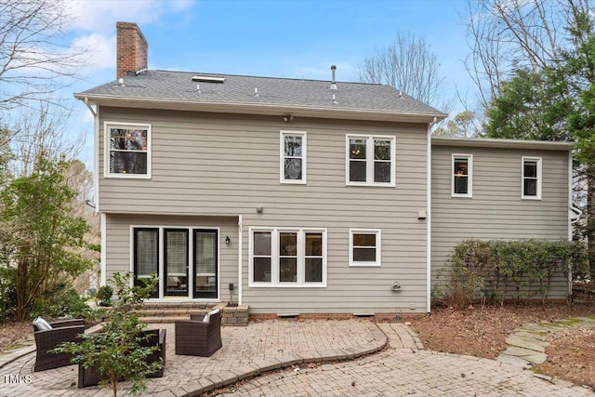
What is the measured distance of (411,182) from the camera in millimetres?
8555

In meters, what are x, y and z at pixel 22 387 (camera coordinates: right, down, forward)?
(-3.60, 2.47, 4.20)

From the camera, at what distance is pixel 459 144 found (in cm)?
938

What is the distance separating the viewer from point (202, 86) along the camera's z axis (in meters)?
9.29

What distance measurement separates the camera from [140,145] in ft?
25.9

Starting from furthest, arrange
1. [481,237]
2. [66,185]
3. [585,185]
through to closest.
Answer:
[585,185] > [481,237] > [66,185]

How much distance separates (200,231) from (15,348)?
4.06 metres

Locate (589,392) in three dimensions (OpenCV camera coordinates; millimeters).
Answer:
(3938, 2617, 4324)

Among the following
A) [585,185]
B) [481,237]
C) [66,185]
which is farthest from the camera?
[585,185]

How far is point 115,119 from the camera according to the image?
773 centimetres

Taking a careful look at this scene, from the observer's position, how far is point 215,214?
26.3ft

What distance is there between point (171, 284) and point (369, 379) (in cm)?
560

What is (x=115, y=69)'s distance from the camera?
9898 mm

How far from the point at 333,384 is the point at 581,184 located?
12.7m

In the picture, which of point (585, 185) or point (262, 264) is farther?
point (585, 185)

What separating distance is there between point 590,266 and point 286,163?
30.0 feet

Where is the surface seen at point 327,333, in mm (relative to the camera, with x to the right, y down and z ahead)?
(646, 2882, 6863)

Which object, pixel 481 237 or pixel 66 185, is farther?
pixel 481 237

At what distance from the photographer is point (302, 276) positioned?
8.23 m

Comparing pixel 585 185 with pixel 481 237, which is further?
pixel 585 185

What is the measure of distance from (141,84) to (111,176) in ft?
9.23

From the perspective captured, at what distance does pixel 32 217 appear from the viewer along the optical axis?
720 cm

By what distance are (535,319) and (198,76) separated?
11.8 m
